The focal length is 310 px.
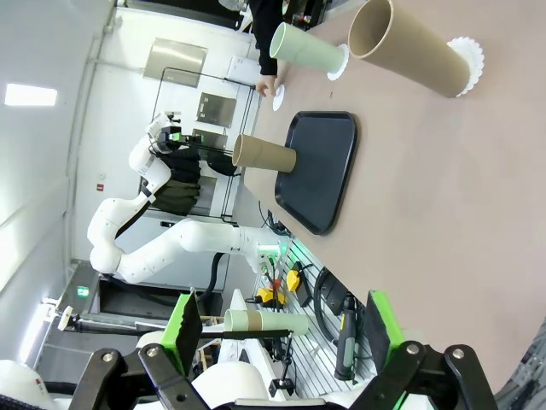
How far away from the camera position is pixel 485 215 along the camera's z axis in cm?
30.5

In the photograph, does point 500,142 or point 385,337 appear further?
point 500,142

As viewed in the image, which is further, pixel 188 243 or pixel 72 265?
pixel 72 265

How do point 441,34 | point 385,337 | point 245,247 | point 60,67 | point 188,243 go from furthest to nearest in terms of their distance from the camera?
point 60,67 > point 245,247 > point 188,243 > point 441,34 > point 385,337

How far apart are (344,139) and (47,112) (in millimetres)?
3468

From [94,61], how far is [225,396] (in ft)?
15.045

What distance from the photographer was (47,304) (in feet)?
10.398

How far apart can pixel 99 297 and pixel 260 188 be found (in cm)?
491.7

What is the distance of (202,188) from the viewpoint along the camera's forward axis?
4504 millimetres

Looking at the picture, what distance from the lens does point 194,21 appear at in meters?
3.776

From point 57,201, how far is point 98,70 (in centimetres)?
192.3

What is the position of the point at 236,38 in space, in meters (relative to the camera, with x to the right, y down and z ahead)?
(-0.547, -2.575, 4.013)

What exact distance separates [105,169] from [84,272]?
173.2cm

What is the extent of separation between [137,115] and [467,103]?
4416mm

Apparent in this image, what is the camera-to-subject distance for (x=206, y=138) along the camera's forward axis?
4.355 m

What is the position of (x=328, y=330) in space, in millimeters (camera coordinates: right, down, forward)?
(152, 323, 814)

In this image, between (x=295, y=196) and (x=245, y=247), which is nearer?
(x=295, y=196)

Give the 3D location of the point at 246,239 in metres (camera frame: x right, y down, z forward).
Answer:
(-0.099, 0.090, 1.126)

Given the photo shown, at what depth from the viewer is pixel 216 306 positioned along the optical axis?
488.8cm

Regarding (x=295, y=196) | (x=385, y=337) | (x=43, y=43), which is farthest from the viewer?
(x=43, y=43)

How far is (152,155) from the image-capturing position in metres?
1.080

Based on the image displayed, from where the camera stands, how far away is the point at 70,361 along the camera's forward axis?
254.2 cm

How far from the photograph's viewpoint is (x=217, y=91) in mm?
4181
